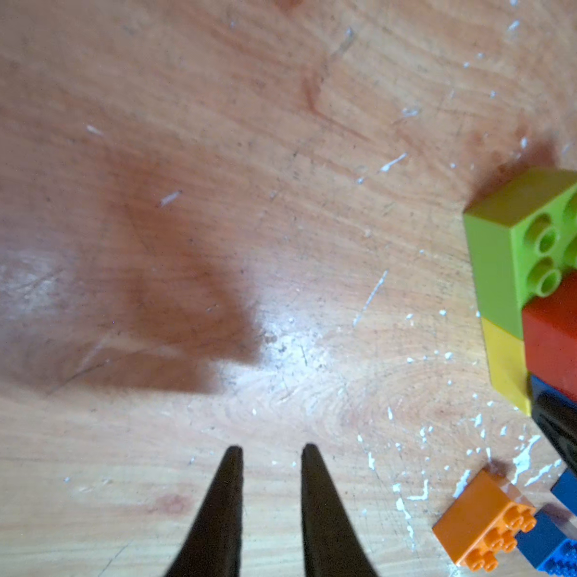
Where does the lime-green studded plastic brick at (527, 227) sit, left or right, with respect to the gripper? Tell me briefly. Right, judging by the image.
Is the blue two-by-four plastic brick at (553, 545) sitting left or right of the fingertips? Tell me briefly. The answer is right.
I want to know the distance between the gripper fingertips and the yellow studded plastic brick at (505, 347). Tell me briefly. approx 11.1 centimeters
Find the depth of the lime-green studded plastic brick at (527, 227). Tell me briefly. Approximately 10.4 centimeters.
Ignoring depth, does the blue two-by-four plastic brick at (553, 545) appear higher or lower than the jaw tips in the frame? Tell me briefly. In the frame, the blue two-by-four plastic brick at (553, 545) appears lower than the jaw tips.
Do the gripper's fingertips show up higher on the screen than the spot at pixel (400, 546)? Yes.
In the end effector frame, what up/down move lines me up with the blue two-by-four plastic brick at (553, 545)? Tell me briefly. Go 16.9 centimeters down.
